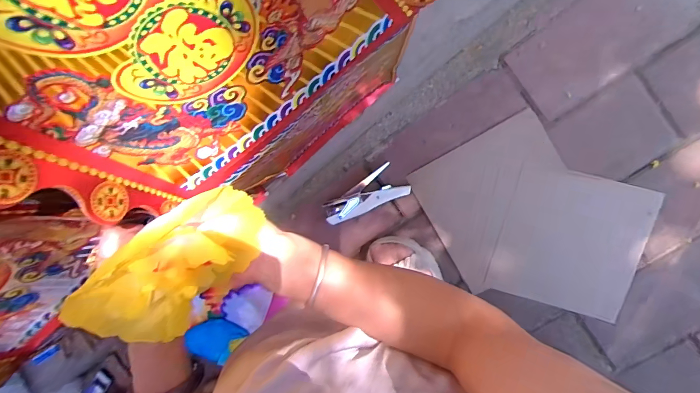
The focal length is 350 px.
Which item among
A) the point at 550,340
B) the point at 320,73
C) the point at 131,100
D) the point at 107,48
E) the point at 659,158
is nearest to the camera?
the point at 107,48

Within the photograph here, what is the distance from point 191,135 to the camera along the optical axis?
28.3 cm

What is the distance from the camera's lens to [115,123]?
0.759 feet

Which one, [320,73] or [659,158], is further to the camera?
[659,158]

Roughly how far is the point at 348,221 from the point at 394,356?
1.236 ft

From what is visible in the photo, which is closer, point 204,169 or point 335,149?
point 204,169

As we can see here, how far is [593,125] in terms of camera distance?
0.609 metres

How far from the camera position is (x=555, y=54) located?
60.4 centimetres

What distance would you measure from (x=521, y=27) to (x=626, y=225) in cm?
38.9

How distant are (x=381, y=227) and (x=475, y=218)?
0.176 meters

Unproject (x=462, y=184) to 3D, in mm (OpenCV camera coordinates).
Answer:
(209, -23, 656)

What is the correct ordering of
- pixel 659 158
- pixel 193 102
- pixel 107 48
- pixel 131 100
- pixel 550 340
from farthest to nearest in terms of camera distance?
pixel 550 340 → pixel 659 158 → pixel 193 102 → pixel 131 100 → pixel 107 48

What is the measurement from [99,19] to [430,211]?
0.574 metres

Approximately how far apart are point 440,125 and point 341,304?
44.0 centimetres

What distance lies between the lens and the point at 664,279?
62.7 centimetres

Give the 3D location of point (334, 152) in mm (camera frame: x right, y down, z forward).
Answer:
(-29, -84, 670)

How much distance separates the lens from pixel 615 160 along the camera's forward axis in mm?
609

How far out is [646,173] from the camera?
23.91 inches

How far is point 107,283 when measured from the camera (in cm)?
26.1

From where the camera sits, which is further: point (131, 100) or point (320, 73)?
point (320, 73)

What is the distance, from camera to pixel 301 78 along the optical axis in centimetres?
29.3

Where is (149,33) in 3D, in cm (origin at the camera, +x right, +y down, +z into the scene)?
(-11.1, -9.0, 19.6)

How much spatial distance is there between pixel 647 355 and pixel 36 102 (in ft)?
2.953
